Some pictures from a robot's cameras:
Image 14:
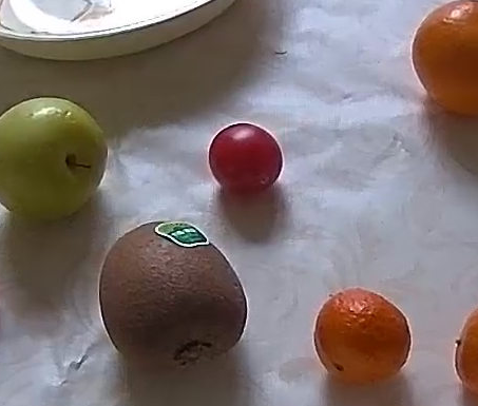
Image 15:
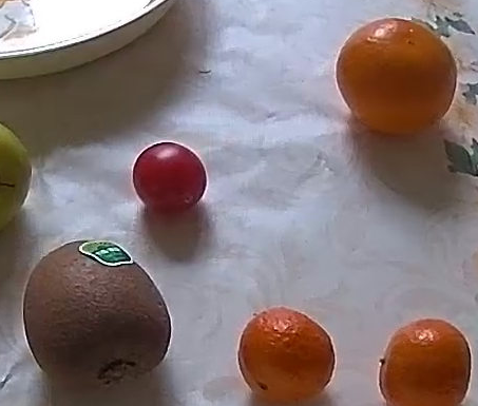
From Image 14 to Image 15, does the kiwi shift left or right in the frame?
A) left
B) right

A)

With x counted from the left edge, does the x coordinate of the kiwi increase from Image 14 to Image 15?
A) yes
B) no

B)

